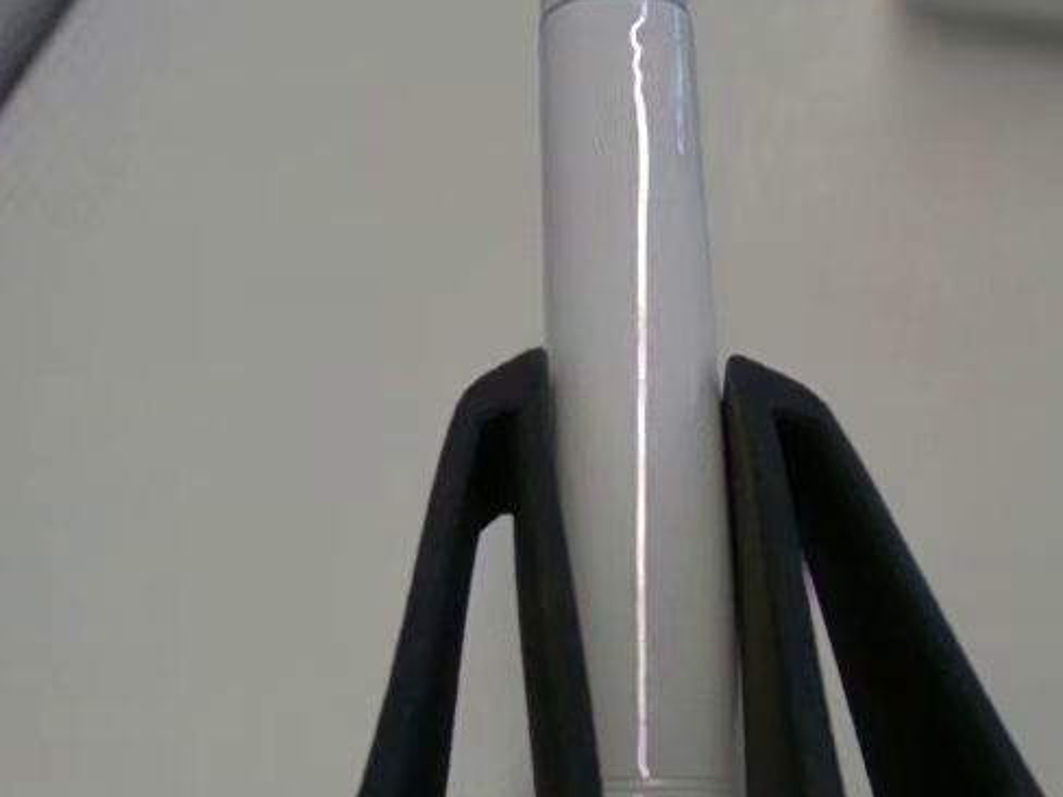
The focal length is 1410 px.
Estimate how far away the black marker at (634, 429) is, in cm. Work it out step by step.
True size ≈ 1.4 cm
Endpoints: (559, 436), (717, 423)
Size in the image = √((717 - 559)² + (436 - 423)²) = 159 px
Distance from the camera = focal length × true size / size in the image = 1410 × 1.4 / 159 = 12.4 cm
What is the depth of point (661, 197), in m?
0.14
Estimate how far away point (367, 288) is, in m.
0.23
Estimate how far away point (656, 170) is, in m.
0.14
